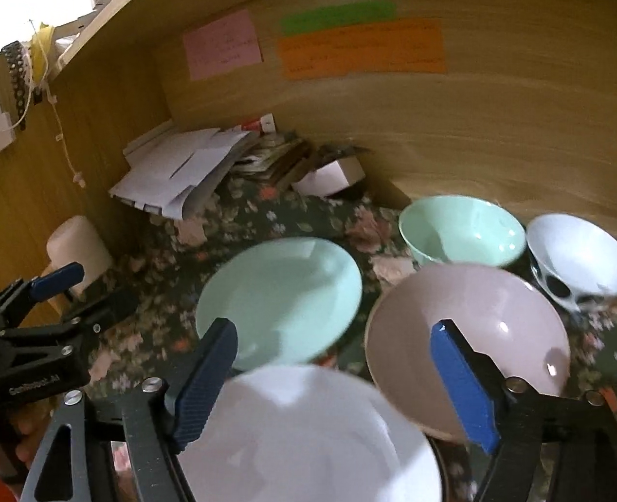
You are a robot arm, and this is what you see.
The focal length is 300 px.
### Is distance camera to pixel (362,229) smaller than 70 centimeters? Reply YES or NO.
YES.

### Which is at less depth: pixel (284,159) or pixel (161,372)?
pixel (161,372)

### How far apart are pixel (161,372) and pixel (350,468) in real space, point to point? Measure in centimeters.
21.1

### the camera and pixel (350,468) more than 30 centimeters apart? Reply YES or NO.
NO.

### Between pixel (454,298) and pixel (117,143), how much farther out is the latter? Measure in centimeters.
15.6

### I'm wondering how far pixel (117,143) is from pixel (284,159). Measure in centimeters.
29.1

